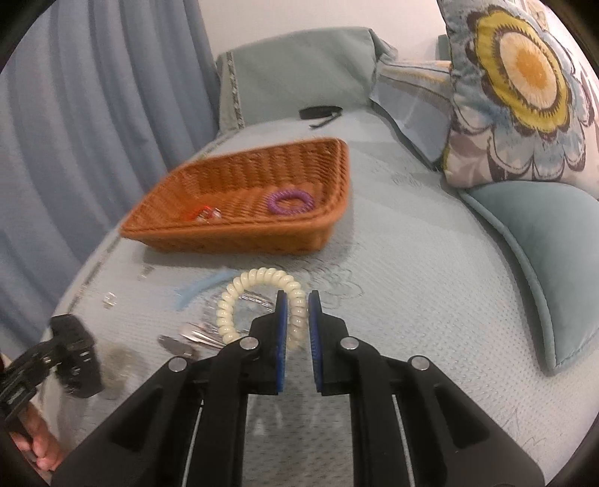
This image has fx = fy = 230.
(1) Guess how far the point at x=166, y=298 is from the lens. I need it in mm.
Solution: 219 millimeters
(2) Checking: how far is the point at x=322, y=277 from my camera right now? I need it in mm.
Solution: 207 millimeters
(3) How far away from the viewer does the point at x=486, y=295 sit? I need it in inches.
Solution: 6.3 inches
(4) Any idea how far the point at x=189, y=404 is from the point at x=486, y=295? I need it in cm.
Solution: 23.7 centimeters
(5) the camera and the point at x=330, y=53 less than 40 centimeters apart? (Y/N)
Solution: N
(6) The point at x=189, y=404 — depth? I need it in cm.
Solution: 5.3 centimeters
